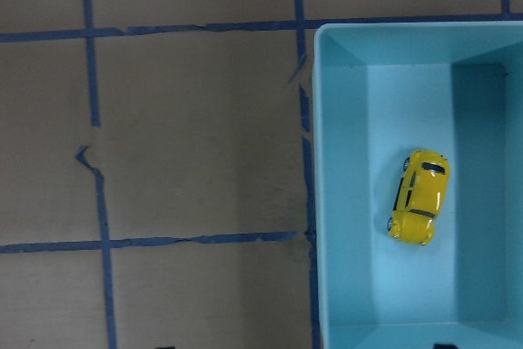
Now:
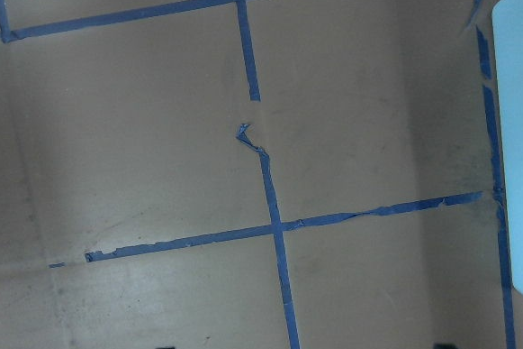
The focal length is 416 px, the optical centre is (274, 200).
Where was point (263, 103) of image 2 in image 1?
[102, 129]
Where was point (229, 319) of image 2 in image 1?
[53, 325]
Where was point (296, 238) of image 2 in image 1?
[123, 256]
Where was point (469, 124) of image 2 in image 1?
[288, 170]
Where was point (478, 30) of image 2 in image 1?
[301, 87]
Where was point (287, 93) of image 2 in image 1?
[125, 123]
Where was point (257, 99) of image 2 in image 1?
[97, 125]
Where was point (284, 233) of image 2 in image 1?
[112, 249]
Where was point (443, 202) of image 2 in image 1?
[260, 237]
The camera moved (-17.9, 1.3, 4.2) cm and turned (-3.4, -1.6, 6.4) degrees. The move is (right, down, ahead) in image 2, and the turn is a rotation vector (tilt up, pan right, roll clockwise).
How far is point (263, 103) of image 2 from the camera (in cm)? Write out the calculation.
In image 1: (102, 129)
Lens distortion: small
Corrected for the turn = (102, 129) rotated by (3.4, 1.6, -6.4) degrees = (106, 123)
Shift in x = 106 - 263 = -157 px
Pixels from centre = 106 - 274 = -168 px
Depth = (focal length × move right - pixels from centre × move ahead) / shift = (416 × (-17.9) - (-168) × 4.2) / (-157) = (-7446.4 - (-705.6)) / (-157) = -6740.8 / (-157) = 42.9 cm
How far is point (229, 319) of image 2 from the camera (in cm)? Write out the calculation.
In image 1: (53, 325)
Lens distortion: small
Corrected for the turn = (53, 325) rotated by (3.4, 1.6, -6.4) degrees = (85, 319)
Shift in x = 85 - 229 = -144 px
Pixels from centre = 85 - 274 = -189 px
Depth = (focal length × move right - pixels from centre × move ahead) / shift = (416 × (-17.9) - (-189) × 4.2) / (-144) = (-7446.4 - (-793.8)) / (-144) = -6652.6 / (-144) = 46.2 cm
